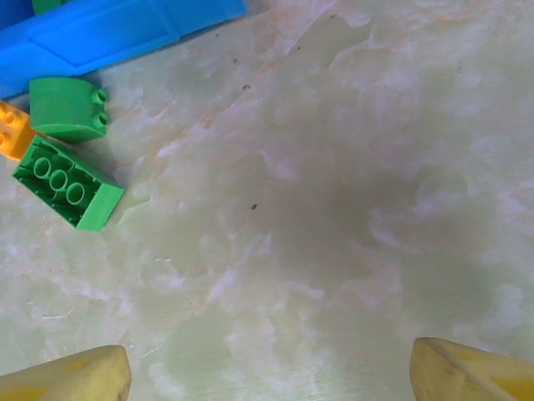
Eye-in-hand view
With 3 inches more along my pointing direction, would I still be short of the orange brick @ (3, 128)?
yes

left or right of the jaws: the orange brick @ (3, 128)
left

